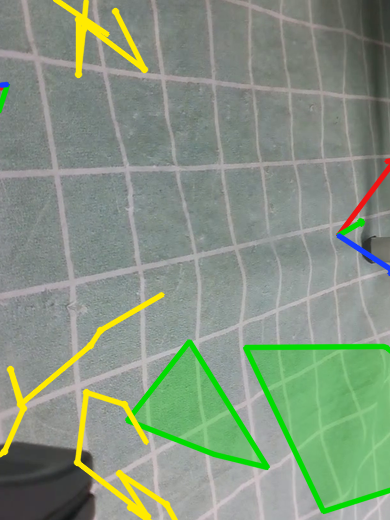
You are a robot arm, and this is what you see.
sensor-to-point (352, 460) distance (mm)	450
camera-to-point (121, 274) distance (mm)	286
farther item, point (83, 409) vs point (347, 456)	point (347, 456)
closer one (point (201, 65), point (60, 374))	point (60, 374)
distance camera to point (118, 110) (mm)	287
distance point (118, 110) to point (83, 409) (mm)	145
